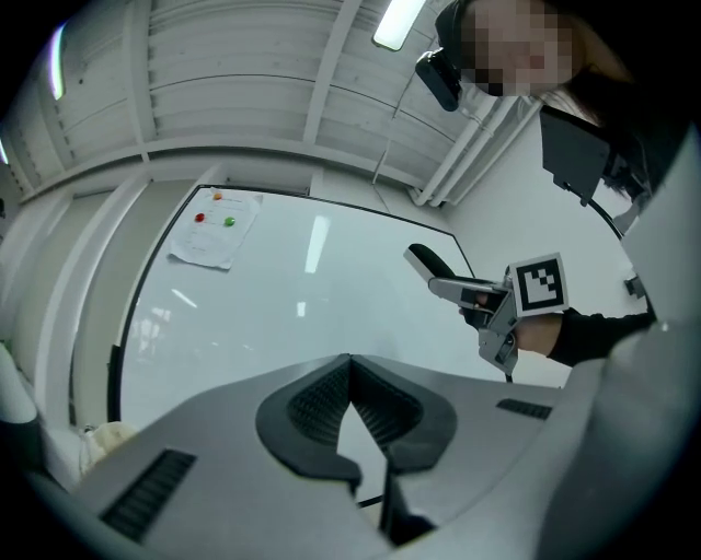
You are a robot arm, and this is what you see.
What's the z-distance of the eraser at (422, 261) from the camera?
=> The depth is 0.274 m.
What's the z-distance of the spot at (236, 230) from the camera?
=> The depth is 0.407 m.
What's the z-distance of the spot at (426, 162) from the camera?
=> The depth is 1.511 m.
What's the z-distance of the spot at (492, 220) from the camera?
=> The depth is 1.265 m.
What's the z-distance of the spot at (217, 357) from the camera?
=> The depth is 0.256 m.
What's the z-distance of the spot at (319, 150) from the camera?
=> The depth is 1.194 m.
